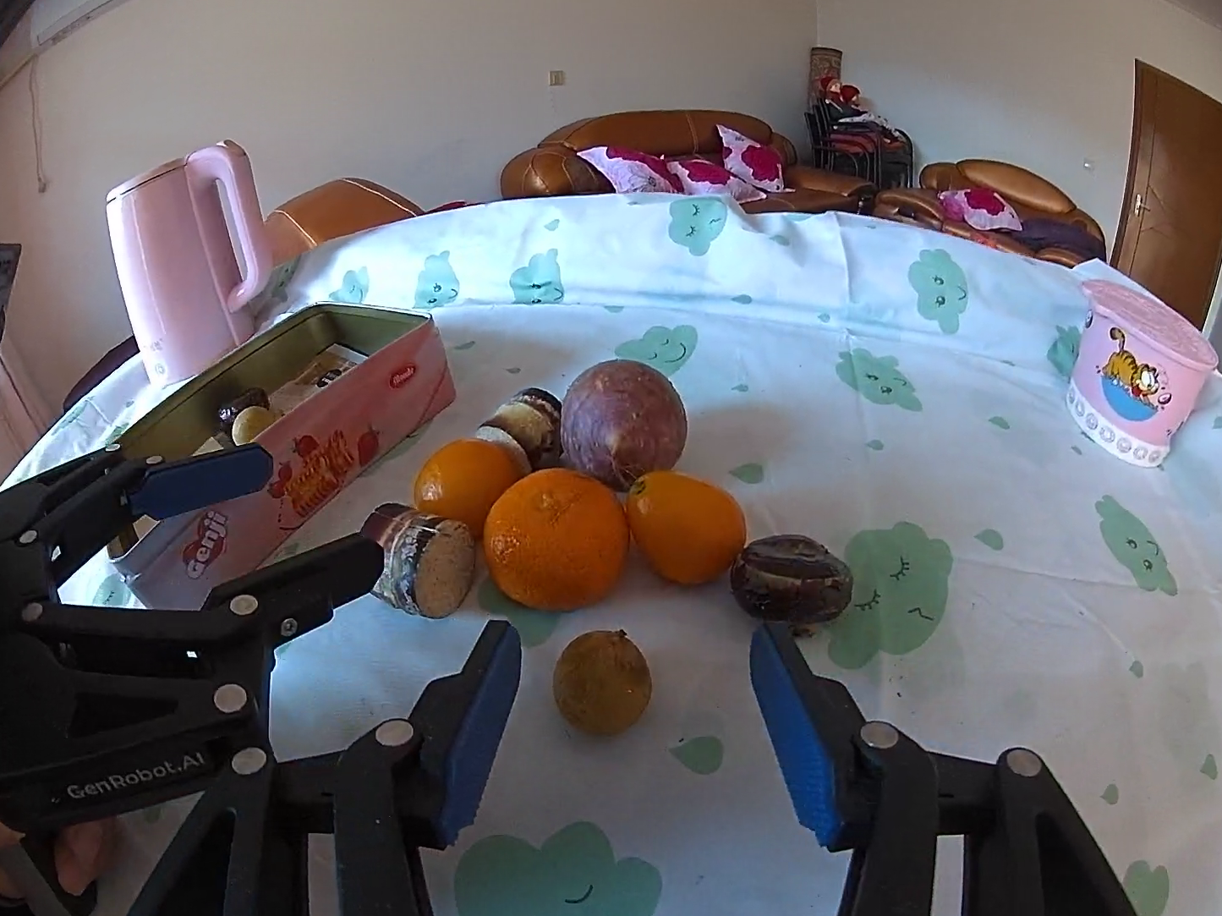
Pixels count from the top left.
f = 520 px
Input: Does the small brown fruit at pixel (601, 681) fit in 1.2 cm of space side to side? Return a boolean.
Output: false
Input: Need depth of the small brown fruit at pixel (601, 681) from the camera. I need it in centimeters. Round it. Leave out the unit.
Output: 12
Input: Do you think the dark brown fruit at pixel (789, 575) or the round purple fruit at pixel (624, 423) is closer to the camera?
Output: dark brown fruit
